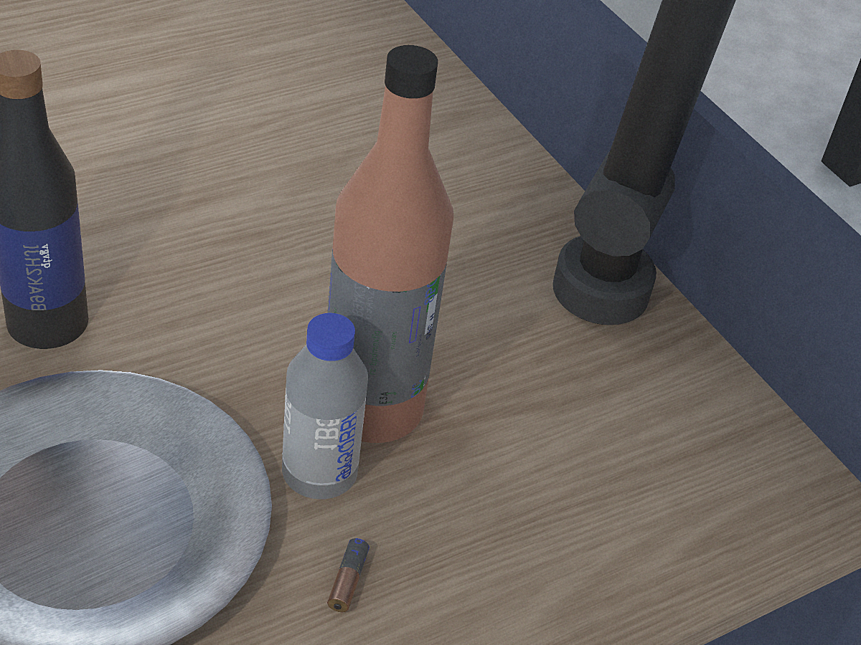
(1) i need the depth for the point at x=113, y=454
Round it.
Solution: Approximately 95 cm.
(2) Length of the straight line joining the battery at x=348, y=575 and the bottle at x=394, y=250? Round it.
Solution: Approximately 21 cm.
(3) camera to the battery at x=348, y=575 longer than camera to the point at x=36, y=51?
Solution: No.
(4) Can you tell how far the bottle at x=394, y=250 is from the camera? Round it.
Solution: Approximately 86 cm.
